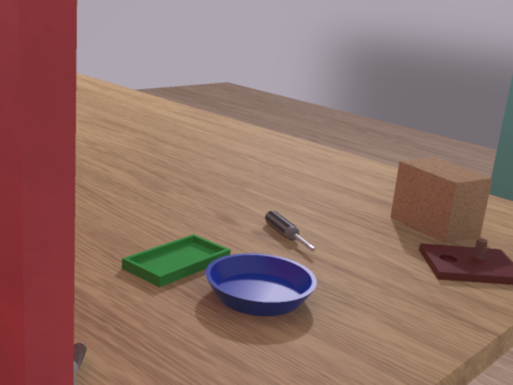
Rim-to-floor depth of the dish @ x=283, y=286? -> about 0.7 inches
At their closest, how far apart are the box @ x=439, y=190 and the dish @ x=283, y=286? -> about 10.1 inches
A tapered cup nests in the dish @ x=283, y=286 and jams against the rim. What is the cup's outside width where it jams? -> about 4.1 inches
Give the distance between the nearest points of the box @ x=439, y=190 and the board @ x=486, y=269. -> about 1.1 inches
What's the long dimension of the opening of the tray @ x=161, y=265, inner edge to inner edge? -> about 4.0 inches
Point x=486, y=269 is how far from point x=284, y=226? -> about 9.7 inches
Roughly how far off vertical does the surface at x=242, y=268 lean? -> about 33 deg
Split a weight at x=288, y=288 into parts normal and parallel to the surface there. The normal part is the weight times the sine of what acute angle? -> about 90 deg
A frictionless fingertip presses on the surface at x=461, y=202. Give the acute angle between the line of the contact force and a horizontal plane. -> about 0 deg
